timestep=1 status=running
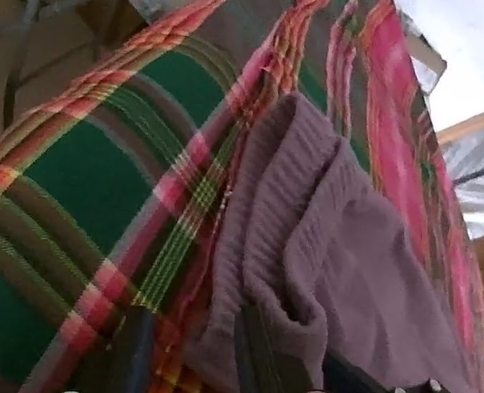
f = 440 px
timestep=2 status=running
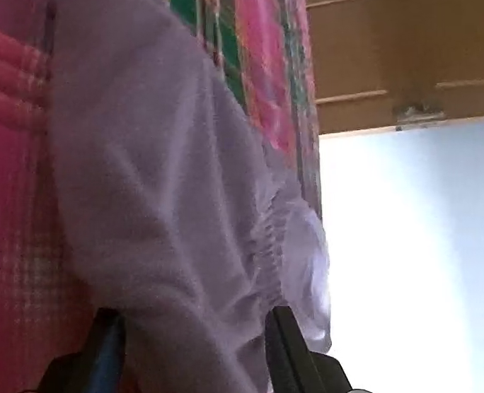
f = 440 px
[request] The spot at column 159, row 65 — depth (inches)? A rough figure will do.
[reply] Maybe 6 inches.
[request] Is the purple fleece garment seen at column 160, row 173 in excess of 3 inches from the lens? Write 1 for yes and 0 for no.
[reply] 1
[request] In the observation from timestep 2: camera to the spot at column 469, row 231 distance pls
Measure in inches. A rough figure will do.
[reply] It's about 59 inches away.
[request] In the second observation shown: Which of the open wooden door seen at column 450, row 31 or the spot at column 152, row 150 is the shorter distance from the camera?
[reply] The spot at column 152, row 150 is closer.
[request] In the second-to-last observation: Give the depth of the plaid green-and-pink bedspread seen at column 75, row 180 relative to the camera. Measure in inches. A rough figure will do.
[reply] Somewhere near 5 inches.
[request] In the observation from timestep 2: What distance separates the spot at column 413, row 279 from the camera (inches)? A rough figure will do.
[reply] Roughly 61 inches.
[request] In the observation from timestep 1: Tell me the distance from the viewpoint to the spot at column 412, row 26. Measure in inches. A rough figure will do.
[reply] Depth: 55 inches.
